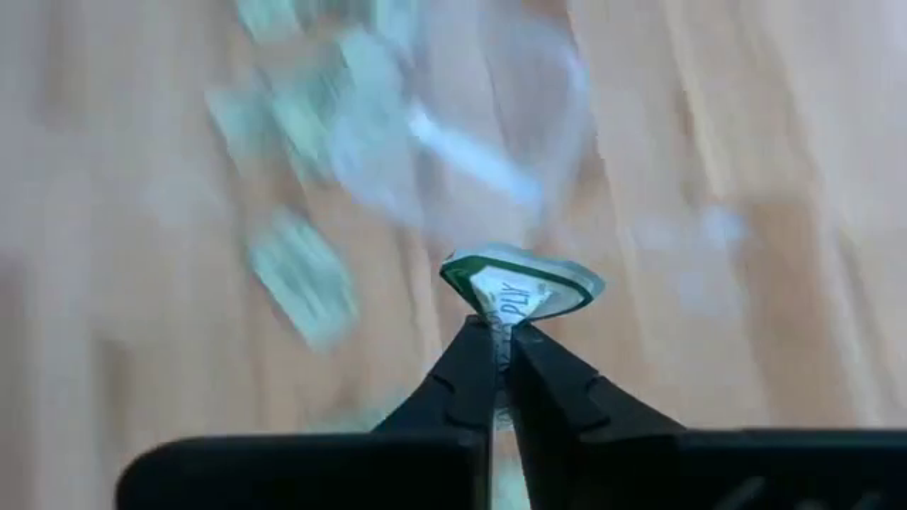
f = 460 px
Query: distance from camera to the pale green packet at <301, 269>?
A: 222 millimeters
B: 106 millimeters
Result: A
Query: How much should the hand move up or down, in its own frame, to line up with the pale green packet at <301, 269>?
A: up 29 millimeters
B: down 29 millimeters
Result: B
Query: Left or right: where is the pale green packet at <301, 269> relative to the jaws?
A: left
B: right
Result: A
